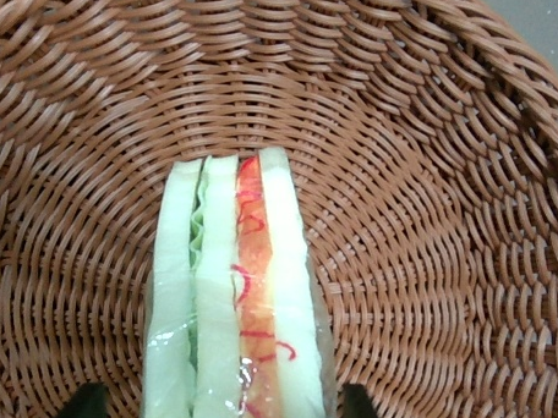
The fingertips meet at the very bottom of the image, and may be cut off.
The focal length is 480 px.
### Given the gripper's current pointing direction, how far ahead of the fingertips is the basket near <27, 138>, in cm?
4.5 centimeters

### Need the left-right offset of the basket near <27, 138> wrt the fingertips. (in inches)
3.3 inches to the left

